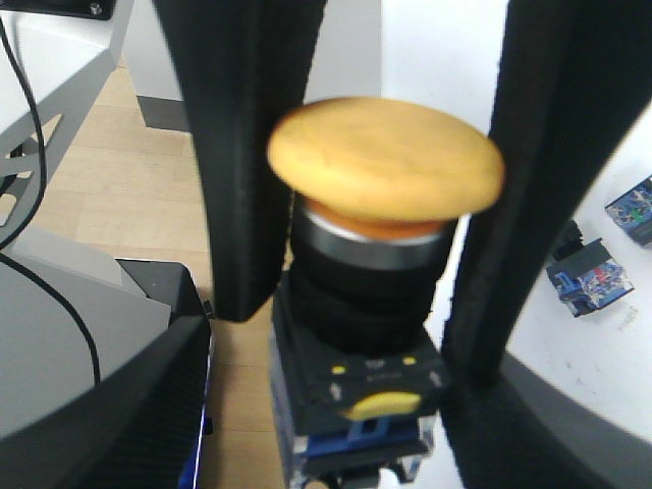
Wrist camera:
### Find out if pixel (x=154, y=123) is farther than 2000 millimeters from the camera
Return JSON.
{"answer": false}

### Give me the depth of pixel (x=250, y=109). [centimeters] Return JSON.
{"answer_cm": 6.5}

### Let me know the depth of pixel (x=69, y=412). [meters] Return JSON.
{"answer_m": 0.075}

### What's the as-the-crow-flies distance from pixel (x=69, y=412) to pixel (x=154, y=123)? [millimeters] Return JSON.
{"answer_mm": 1195}

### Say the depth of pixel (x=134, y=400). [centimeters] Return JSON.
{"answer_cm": 7.7}

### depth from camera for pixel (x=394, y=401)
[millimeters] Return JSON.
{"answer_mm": 89}

